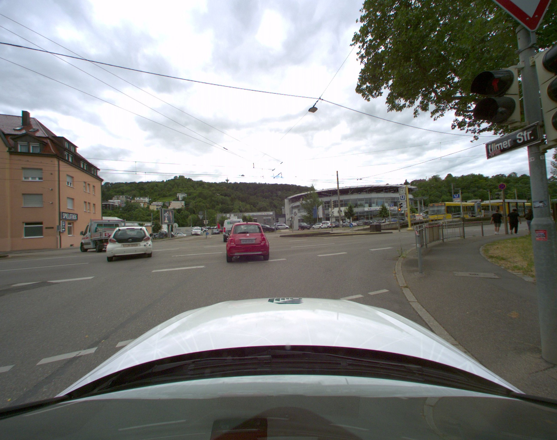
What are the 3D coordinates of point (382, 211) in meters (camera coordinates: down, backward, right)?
(-1.94, -56.77, 27.37)

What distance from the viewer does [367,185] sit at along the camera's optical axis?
68705 millimetres

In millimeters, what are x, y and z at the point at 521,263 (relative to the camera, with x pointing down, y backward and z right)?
(1142, -5434, 6245)

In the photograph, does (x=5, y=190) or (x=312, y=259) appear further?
(x=5, y=190)

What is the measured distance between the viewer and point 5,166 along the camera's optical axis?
81.0 ft

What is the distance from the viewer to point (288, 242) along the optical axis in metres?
14.5

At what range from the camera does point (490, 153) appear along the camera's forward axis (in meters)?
2.52

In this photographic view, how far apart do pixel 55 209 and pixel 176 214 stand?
5288 centimetres

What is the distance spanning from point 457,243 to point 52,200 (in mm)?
41013

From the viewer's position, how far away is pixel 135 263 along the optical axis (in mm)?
8138

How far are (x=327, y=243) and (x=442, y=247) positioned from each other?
5.72m

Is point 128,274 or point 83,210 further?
point 83,210

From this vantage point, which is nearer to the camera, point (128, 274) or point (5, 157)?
point (128, 274)

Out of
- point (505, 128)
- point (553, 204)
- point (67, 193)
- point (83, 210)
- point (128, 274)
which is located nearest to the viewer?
point (505, 128)

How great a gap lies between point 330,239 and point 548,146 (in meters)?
14.0

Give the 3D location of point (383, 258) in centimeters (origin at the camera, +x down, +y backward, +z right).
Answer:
(155, -832, 402)

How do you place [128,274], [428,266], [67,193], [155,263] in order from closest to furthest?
[428,266], [128,274], [155,263], [67,193]

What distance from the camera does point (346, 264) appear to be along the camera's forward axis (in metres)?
7.08

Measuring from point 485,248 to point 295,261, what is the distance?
23.6 ft

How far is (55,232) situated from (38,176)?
726 centimetres

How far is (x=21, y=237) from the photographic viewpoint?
25063 millimetres

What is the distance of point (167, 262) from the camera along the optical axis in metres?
8.19

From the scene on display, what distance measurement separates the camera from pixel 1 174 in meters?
24.5
